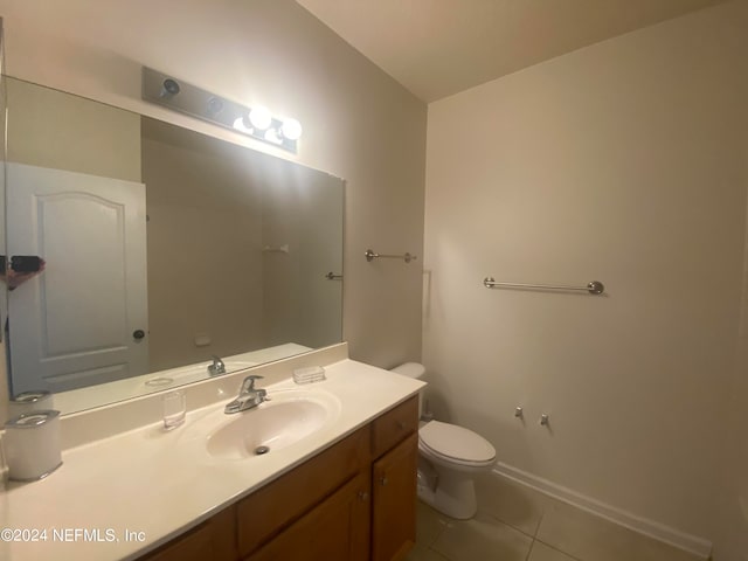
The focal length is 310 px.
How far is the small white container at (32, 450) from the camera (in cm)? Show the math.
Edges: (32, 411), (32, 481)
True size ≈ 15.9 cm
Size in pixels = 481 - 411 = 70 px
Depth = focal length × true size / size in pixels = 310 × 15.9 / 70 = 70.4 cm
